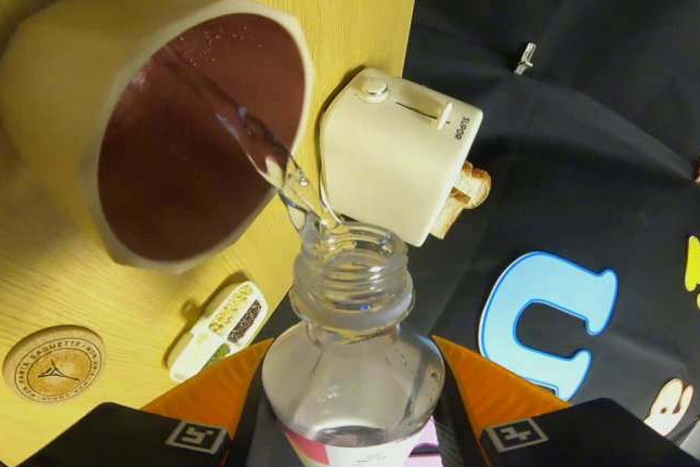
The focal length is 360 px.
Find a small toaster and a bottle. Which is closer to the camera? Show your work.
Small toaster: at (396, 158), depth ≈ 36.1 cm
Bottle: at (354, 352), depth ≈ 9.8 cm
Comparison: 9.8 < 36.1
Closer: bottle
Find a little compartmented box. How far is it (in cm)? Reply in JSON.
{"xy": [219, 327], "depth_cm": 33.4}
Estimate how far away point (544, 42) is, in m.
0.856
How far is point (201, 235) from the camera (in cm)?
9.5
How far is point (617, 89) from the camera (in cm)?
82.6
